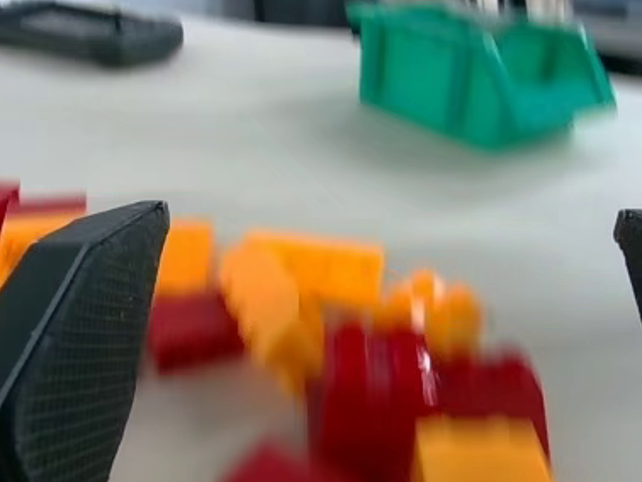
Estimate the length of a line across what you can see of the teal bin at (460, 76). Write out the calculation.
True size ≈ 19.1 cm
Endpoints: (362, 61), (614, 100)
Apparent size = √((614 - 362)² + (100 - 61)²) = 255 px
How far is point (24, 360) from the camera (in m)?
0.060
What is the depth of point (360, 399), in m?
0.177
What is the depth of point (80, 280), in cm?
7.0
